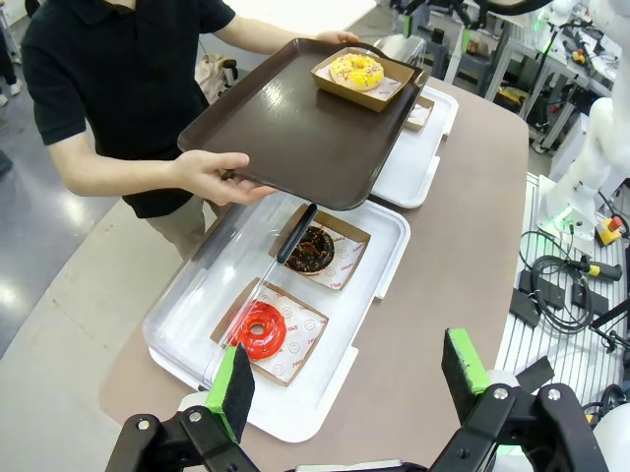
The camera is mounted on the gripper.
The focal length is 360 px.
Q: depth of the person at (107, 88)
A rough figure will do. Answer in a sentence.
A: The picture puts the person at (107, 88) at a depth of 525 millimetres.
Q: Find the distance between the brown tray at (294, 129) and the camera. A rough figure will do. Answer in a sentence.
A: Seen from the camera, the brown tray at (294, 129) lies at a depth of 595 millimetres.
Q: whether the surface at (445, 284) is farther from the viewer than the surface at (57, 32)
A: yep
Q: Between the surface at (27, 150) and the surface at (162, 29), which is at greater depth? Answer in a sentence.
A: Of the surface at (27, 150) and the surface at (162, 29), the one sitting further away is the surface at (27, 150).
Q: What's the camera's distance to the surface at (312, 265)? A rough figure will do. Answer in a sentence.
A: The scene depth at the surface at (312, 265) is 651 millimetres.
